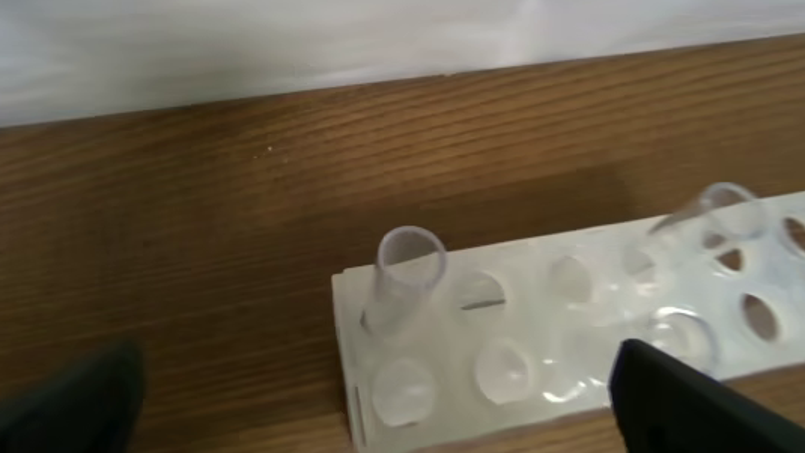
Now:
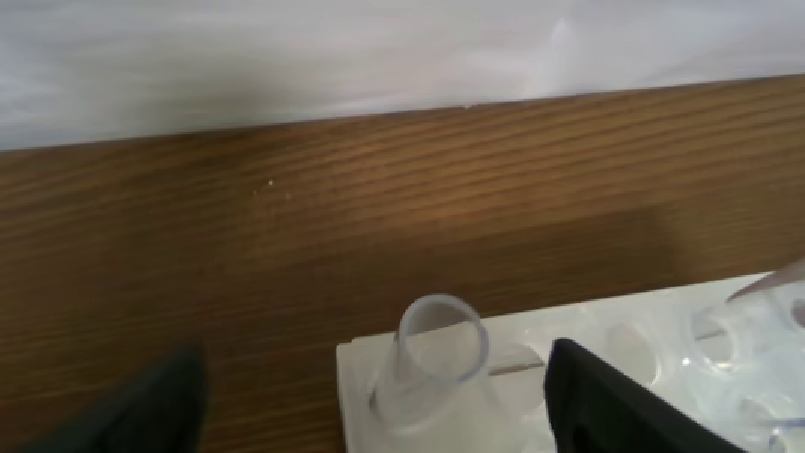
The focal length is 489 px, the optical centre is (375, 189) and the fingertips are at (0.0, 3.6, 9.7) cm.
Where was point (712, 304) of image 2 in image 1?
[637, 236]
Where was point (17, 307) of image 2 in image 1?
[48, 263]
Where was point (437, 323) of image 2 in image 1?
[410, 251]
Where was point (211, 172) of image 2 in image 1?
[214, 140]
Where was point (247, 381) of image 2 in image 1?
[254, 321]
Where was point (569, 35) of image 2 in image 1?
[538, 8]
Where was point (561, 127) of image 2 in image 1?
[533, 92]
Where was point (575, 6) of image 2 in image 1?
out of view
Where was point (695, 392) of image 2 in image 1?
[622, 308]
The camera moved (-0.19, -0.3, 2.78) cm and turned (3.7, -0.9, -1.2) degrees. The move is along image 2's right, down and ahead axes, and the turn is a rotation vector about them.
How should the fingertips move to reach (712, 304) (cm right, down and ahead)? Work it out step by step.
In image 1: (637, 236)
Lens distortion: small
Corrected for the turn = (637, 236) rotated by (-3.7, 0.9, 1.2) degrees = (648, 274)
Disparity in x = 648 - 712 = -64 px
Pixels from centre = 648 - 375 = 273 px
Depth = (focal length · move right - pixels from centre · move ahead) / disparity = (489 · (-0.19) - 273 · 2.78) / (-64) = (-92.91 - 758.94) / (-64) = -851.85 / (-64) = 13.3 cm
Right of the camera ≈ 9.3 cm
Down from the camera ≈ 3.2 cm
From the fingertips = (right, down, depth) - fingertips = (9.3, 3.2, 13.3) - (0.0, 3.6, 9.7) = (9.3, -0.4, 3.6) cm
If I closed now, would that point be between the fingertips? no
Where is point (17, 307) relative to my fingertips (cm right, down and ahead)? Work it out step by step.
In image 1: (48, 263)
Lens distortion: small
Corrected for the turn = (48, 263) rotated by (-3.7, 0.9, 1.2) degrees = (54, 288)
Disparity in x = 54 - 17 = 37 px
Pixels from centre = 54 - 375 = -321 px
Depth = (focal length · move right - pixels from centre · move ahead) / disparity = (489 · (-0.19) - (-321) · 2.78) / 37 = (-92.91 - (-892.38)) / 37 = 799.47 / 37 = 21.6 cm
Right of the camera ≈ -16.0 cm
Down from the camera ≈ 5.3 cm
From the fingertips = (right, down, depth) - fingertips = (-16.0, 5.3, 21.6) - (0.0, 3.6, 9.7) = (-16.0, 1.7, 11.9) cm
If I closed now, would that point be between the fingertips? no
